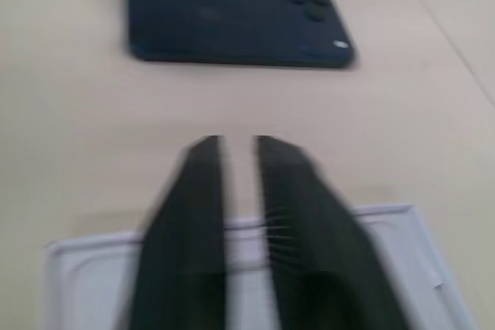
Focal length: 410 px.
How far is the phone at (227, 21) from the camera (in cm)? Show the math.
Real size: about 14.5 cm
Endpoints: (128, 18), (343, 26)
Size in pixels = sqrt((343 - 128)^2 + (26 - 18)^2) = 215 px
Depth = focal length * real size / size in pixels = 410 * 14.5 / 215 = 27.7 cm
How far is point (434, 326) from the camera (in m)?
0.18
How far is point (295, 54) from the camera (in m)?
0.26
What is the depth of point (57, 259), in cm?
16.9
